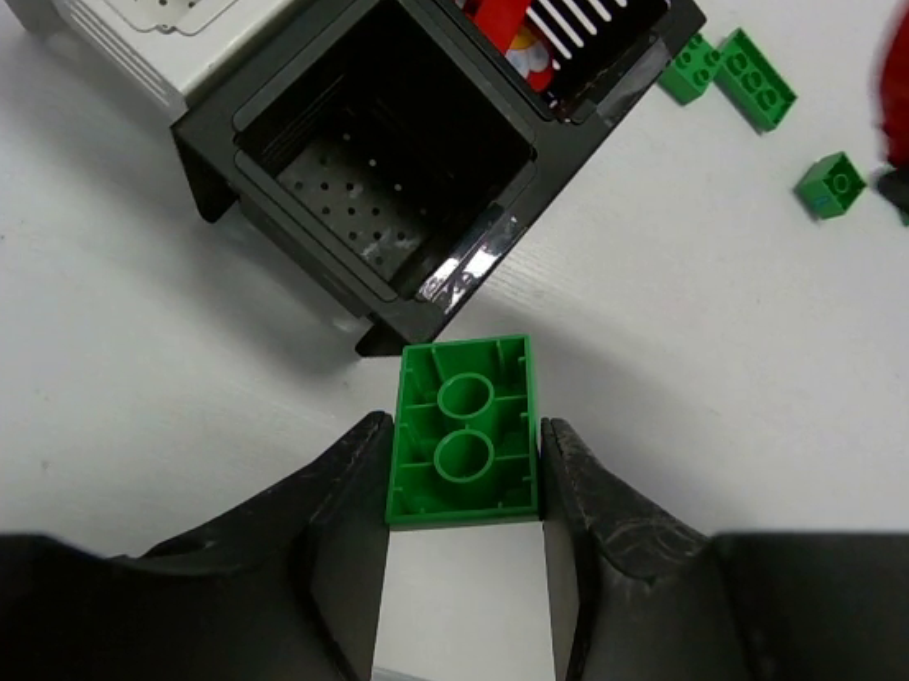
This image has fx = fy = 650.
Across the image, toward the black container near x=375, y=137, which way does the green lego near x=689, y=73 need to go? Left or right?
left
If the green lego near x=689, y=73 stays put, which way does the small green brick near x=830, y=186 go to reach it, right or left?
left
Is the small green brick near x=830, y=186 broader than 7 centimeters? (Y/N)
N
